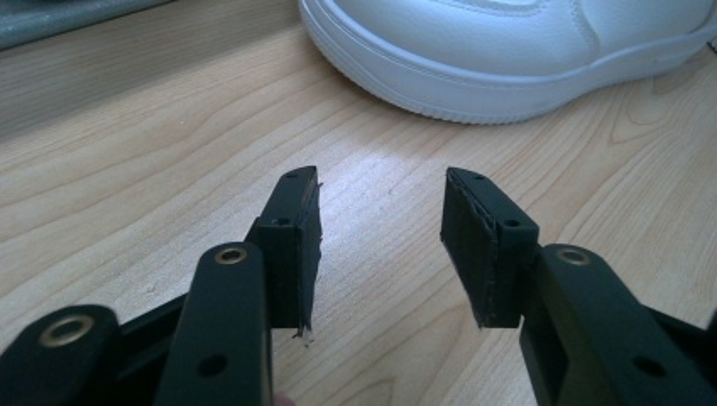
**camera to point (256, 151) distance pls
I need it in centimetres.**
15.5

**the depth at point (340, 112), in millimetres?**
174

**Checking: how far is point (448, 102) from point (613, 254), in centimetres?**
10.4

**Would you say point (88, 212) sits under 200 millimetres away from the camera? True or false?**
True

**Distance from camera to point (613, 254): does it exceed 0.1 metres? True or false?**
True

